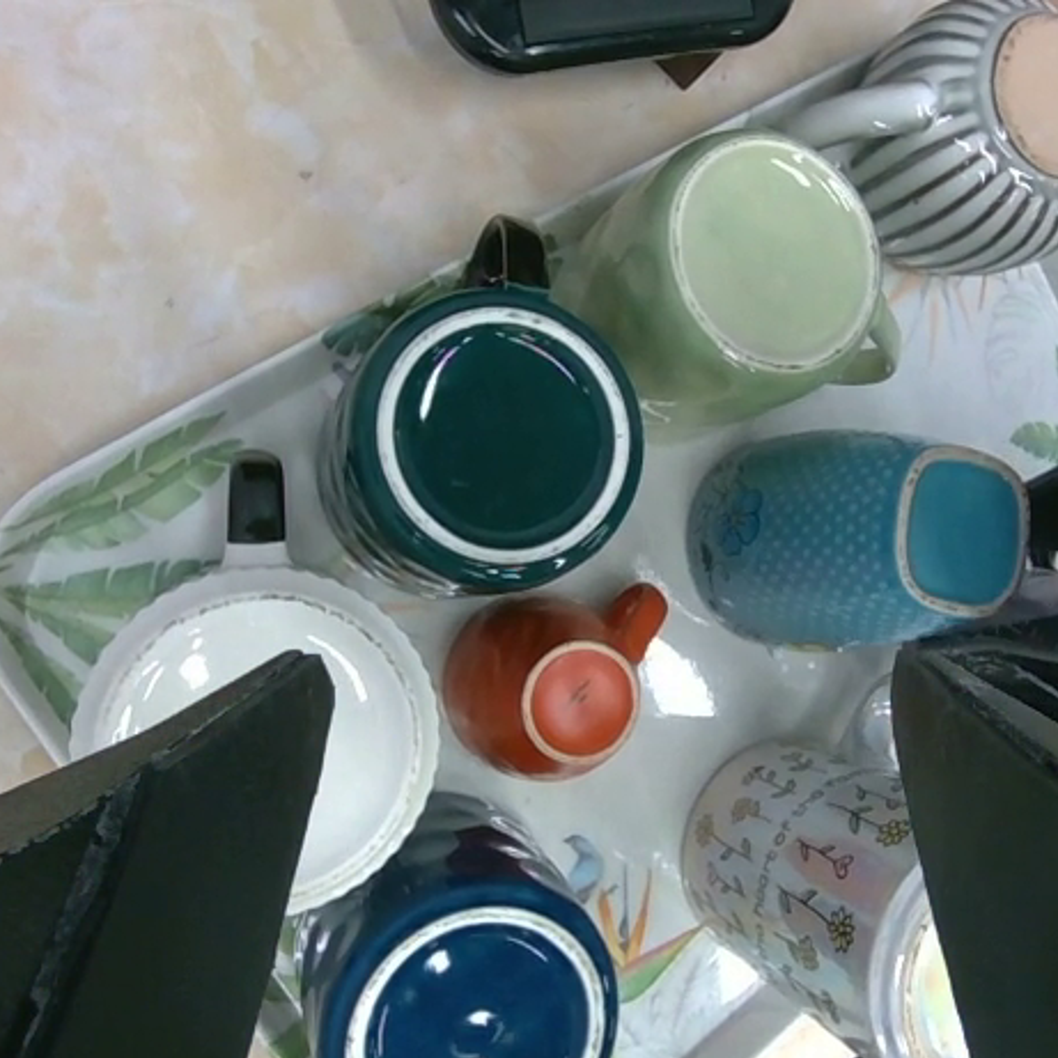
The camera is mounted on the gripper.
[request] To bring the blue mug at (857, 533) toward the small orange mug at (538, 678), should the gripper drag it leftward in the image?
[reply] yes
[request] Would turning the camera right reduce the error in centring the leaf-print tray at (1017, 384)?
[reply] yes
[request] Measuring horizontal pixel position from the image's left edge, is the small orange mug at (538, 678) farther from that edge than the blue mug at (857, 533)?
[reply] no
